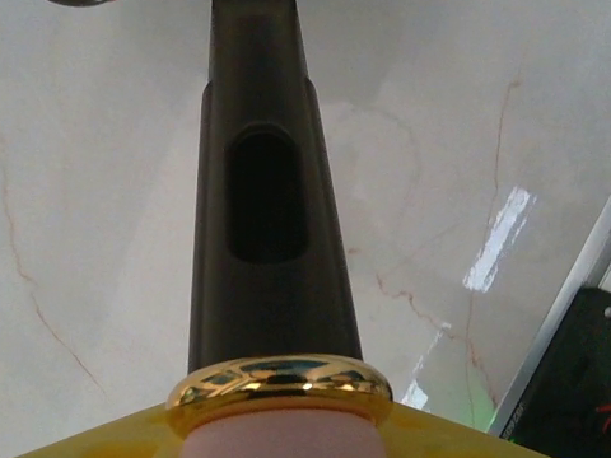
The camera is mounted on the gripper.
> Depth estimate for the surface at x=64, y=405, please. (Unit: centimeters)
approx. 29.6 cm
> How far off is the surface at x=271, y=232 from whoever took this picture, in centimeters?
approx. 7.7 cm
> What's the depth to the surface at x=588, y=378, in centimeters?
approx. 27.8 cm
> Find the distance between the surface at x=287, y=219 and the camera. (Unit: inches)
approx. 3.1 in
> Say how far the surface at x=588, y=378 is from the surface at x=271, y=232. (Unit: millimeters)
approx. 271 mm
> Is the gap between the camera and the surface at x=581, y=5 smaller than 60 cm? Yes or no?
yes
